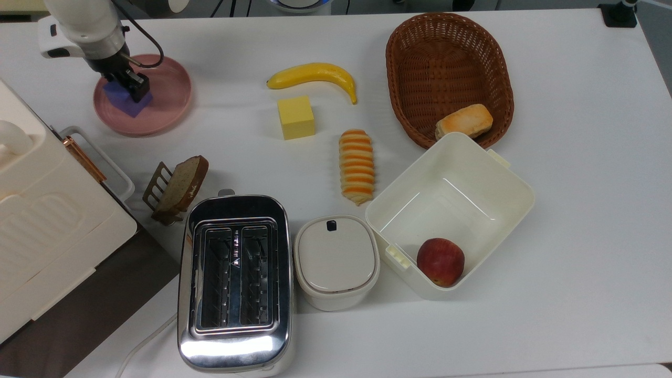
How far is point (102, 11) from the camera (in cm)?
69.0
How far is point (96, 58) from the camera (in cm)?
76.6
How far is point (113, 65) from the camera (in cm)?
80.6
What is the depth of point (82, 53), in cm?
74.9
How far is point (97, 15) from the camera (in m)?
0.686
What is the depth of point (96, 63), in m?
0.793
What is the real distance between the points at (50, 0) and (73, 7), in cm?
2.8
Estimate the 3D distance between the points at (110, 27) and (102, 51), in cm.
4.6
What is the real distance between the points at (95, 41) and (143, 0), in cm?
11.0
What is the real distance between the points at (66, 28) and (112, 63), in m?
0.103
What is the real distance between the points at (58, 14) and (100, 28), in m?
0.061
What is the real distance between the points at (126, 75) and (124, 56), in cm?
4.2
